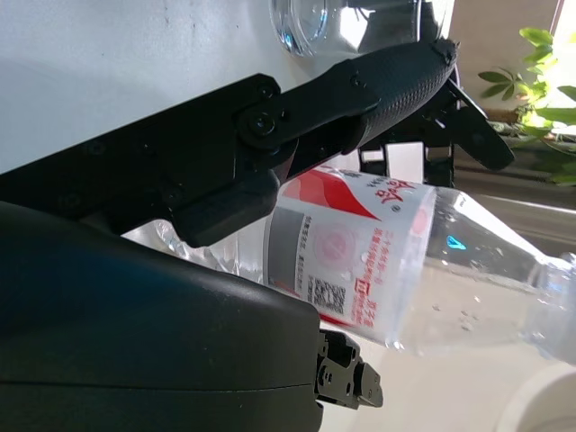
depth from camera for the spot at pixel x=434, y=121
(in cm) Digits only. 26.1
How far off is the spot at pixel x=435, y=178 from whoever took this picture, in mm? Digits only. 332
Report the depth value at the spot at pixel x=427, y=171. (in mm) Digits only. 334
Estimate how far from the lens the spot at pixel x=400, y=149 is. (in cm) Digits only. 32.3
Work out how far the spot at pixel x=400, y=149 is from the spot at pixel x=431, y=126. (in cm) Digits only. 5.6
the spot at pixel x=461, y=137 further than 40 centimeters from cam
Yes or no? No.
